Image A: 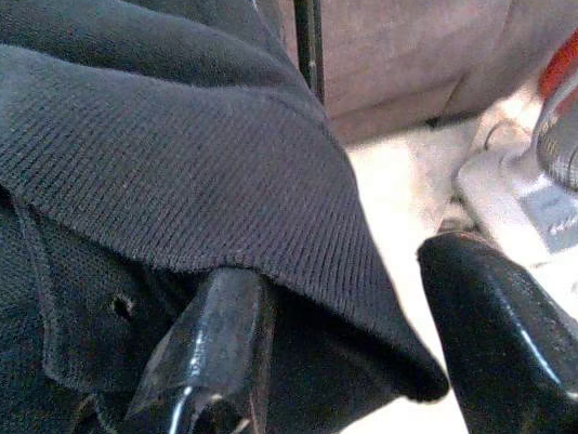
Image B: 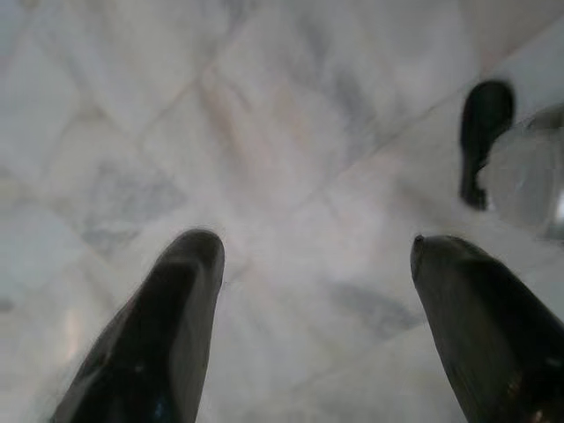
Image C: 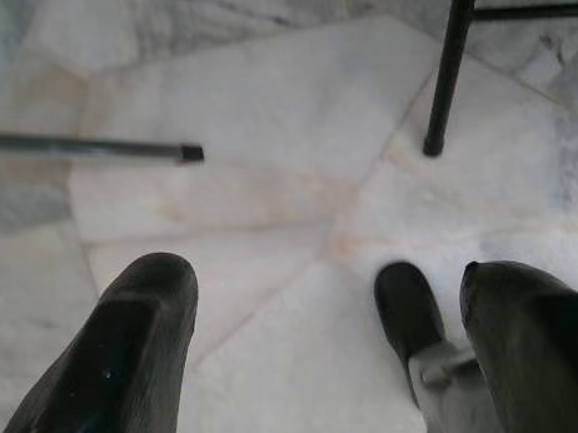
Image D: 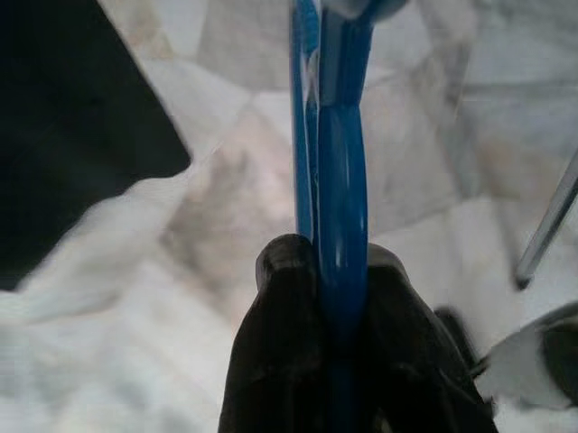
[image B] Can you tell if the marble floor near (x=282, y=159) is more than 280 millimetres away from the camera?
Yes.
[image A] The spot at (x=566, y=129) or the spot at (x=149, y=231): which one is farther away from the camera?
The spot at (x=566, y=129).
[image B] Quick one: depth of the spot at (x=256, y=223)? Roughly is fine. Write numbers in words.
Six hundred seventy millimetres.
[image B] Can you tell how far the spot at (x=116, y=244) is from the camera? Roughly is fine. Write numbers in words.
Seven hundred fifty-eight millimetres.
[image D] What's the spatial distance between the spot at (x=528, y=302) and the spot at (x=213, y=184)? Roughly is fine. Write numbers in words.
Six hundred sixty-three millimetres.
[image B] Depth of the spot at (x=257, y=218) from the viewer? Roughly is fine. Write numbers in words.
Six hundred sixty-six millimetres.
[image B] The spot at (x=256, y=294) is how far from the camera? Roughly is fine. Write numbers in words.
Seven hundred twenty millimetres.
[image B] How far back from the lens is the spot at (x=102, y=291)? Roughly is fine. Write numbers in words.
Eight hundred thirteen millimetres.
